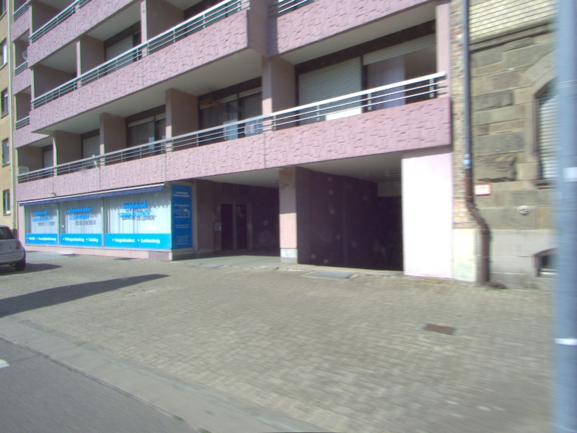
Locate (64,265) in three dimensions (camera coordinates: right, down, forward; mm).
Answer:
(-7304, 1551, 11814)

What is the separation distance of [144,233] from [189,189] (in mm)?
2301

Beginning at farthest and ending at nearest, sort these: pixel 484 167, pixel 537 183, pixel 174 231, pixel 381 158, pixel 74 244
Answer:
pixel 74 244, pixel 174 231, pixel 381 158, pixel 484 167, pixel 537 183

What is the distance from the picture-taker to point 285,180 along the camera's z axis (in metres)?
10.4

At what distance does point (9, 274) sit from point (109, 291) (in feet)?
16.6

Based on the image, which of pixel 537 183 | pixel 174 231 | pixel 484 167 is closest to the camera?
pixel 537 183

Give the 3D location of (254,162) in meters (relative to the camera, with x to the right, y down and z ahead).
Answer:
(-0.91, -1.40, 9.73)

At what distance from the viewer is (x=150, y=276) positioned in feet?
30.1

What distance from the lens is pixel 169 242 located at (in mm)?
12219

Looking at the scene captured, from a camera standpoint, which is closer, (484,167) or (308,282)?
(484,167)

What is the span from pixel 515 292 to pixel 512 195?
1.64 meters

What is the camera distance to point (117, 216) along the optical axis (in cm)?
1440

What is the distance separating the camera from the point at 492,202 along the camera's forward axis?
6.33m

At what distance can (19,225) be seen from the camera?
20.2 metres

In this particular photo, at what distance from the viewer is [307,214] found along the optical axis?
10.7 meters

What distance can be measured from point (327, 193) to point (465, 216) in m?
5.58

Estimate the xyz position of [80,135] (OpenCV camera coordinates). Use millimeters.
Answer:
(-10277, -3861, 18026)

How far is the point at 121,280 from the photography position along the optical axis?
878cm

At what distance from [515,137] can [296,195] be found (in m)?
5.63

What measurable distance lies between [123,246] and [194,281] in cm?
694

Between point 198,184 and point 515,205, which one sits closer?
point 515,205

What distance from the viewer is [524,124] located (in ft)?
19.9

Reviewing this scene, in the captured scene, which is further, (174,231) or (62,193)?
(62,193)
